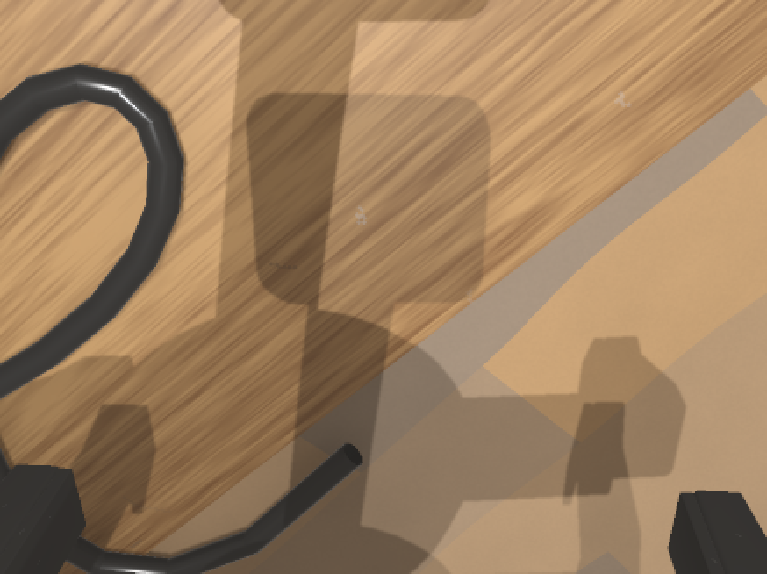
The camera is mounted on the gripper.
How far is the fingertip position from point (752, 104) in cm?
Answer: Around 10.1 cm.
